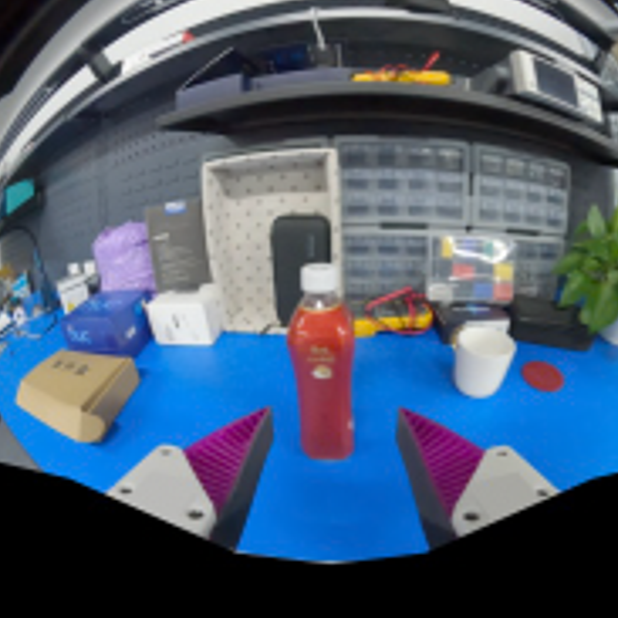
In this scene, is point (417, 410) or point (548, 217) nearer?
point (417, 410)

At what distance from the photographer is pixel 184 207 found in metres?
0.561

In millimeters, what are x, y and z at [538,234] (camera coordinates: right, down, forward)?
(521, -165, 504)

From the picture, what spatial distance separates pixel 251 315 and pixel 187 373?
0.219 m

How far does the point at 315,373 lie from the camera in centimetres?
26.0

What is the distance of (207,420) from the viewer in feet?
1.252

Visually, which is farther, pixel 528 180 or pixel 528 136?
pixel 528 136

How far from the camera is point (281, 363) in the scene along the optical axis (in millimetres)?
506

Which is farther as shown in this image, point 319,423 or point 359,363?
point 359,363

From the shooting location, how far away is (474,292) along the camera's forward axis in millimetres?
521

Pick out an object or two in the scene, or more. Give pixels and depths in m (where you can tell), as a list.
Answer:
- red bottle (322, 366): 0.256 m
- blue table (579, 427)
- white cup (484, 356)

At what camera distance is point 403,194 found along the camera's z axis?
53.1 cm

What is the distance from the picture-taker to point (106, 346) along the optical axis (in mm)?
481

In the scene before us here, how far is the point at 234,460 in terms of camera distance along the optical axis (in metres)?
0.102

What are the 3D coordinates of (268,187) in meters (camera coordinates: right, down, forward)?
(-0.084, -0.241, 0.552)

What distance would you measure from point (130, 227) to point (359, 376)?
0.612 m

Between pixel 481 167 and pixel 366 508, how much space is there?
2.015 feet

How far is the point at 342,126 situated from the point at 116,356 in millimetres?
722
